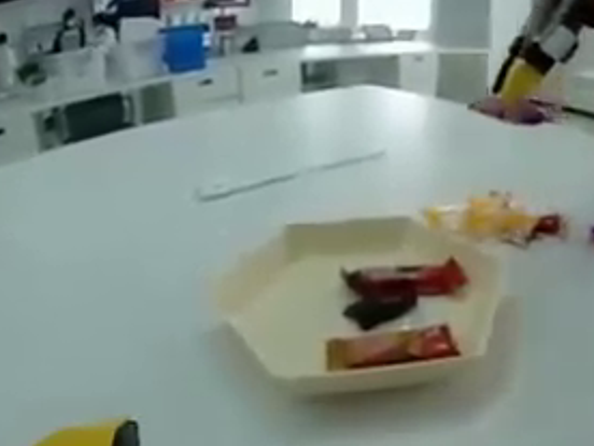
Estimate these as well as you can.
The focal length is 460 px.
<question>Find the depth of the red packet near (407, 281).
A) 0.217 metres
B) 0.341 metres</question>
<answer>B</answer>
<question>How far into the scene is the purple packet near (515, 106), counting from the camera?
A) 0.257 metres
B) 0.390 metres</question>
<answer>B</answer>
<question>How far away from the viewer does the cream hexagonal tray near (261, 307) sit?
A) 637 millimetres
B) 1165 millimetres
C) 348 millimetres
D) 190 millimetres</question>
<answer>C</answer>
